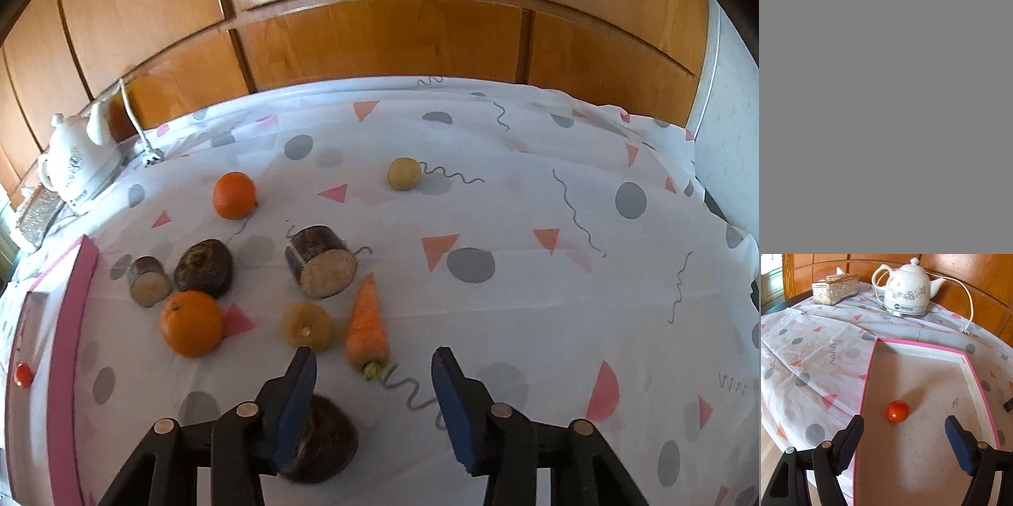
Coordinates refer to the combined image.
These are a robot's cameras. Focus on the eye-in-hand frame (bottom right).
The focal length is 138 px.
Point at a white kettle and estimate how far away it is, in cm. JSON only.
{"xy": [906, 289], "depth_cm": 32.8}
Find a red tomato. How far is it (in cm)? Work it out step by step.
Location: (897, 411)
Edge pixels: (885, 412), (909, 412)
Size in the image = 909 - 885 = 24 px
Actual size: about 2.9 cm
Distance = focal length * actual size / size in the image = 138 * 2.9 / 24 = 16.7 cm
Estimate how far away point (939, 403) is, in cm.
21.0
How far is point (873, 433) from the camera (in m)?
0.16
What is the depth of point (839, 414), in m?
0.17
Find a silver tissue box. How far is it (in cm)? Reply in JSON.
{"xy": [835, 289], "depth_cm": 36.4}
